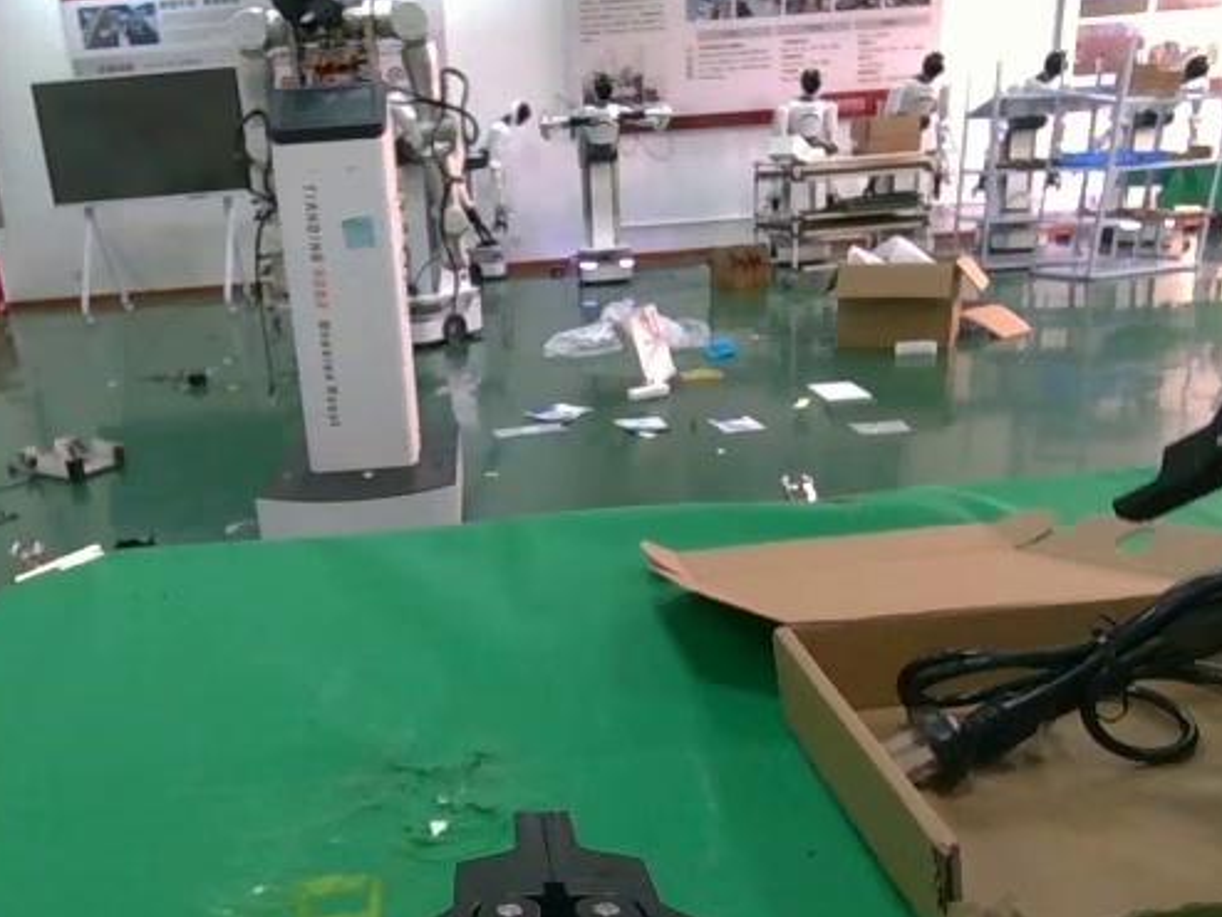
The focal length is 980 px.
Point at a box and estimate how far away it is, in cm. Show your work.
Position in the image: (873, 137)
Edges: (854, 136), (920, 133)
Span in pixels = sqrt((920 - 854)**2 + (136 - 133)**2) = 66 px
True span ~ 38.7 cm
Depth = focal length * true span / span in pixels = 980 * 38.7 / 66 = 574.6 cm
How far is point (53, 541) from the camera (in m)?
3.008
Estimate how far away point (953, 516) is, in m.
0.753
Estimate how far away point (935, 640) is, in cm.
51.2
